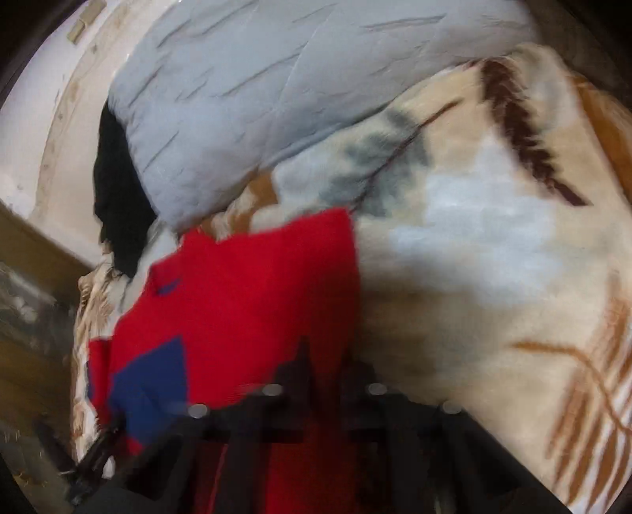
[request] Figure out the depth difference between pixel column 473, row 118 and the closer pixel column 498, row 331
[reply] About 1.5 inches.
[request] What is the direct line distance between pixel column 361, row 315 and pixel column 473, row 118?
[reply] About 5.9 inches.
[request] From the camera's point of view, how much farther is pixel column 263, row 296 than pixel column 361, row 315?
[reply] Approximately 1.0 inches.
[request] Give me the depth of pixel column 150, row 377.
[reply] The depth is 7.1 inches.
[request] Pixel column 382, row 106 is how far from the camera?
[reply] Pixel column 382, row 106 sits about 6.3 inches away.
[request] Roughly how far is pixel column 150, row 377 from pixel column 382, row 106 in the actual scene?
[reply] Approximately 12.6 inches.
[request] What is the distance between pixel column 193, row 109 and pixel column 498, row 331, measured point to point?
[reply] approx 11.1 inches
